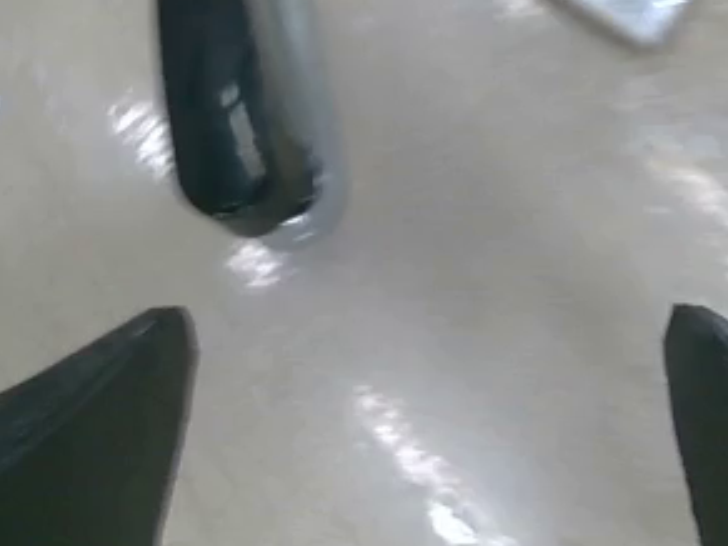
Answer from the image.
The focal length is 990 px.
How far would I have to move to get from the point at x=156, y=336 to the point at x=266, y=159 in a straight line?
A. 2.9 inches
B. 4.5 inches
B
Order the point at x=326, y=113 and the point at x=266, y=159 by distance to the camera: which is closest?
A. the point at x=326, y=113
B. the point at x=266, y=159
B
Estimate the camera's range to the point at x=429, y=467.
A. 17.0 inches
B. 11.8 inches
C. 35.0 inches
D. 24.4 inches
B
I'd like the distance from the camera to the point at x=434, y=374.
A. 11.7 inches
B. 18.5 inches
A
